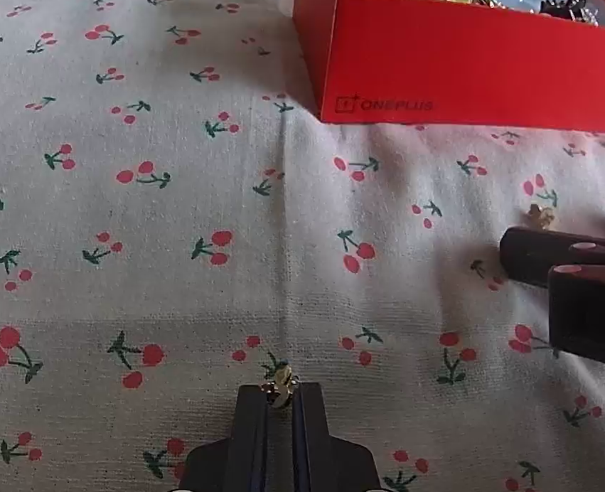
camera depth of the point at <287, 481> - 11.4 centimetres
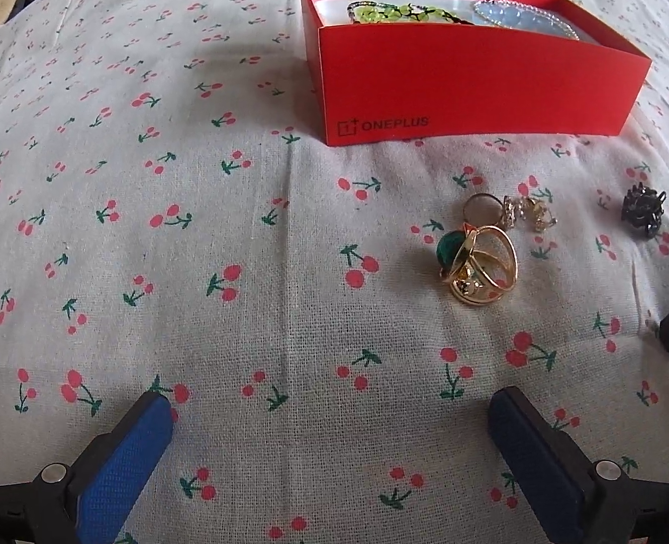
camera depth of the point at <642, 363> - 9.5 centimetres
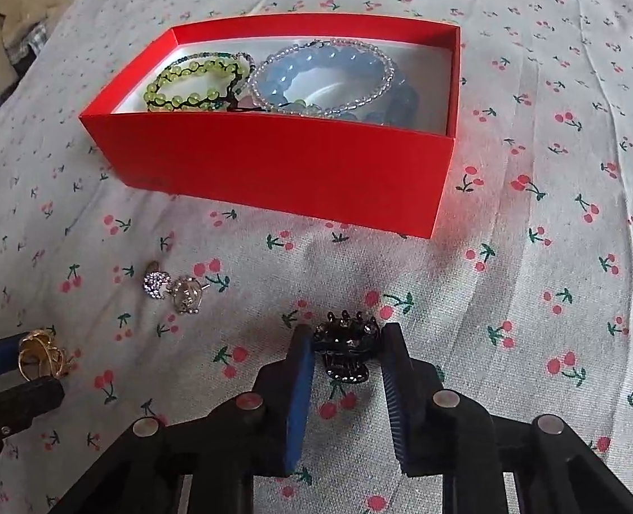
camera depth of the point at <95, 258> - 16.6 centimetres
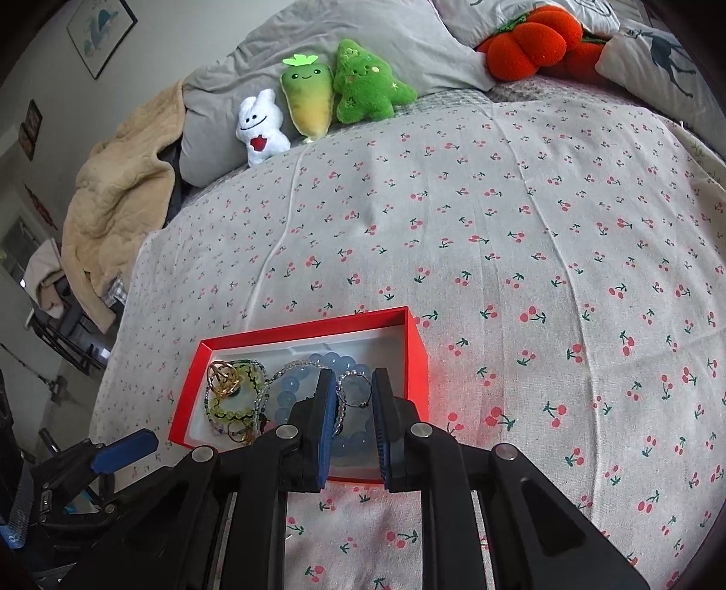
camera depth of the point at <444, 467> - 6.1 centimetres
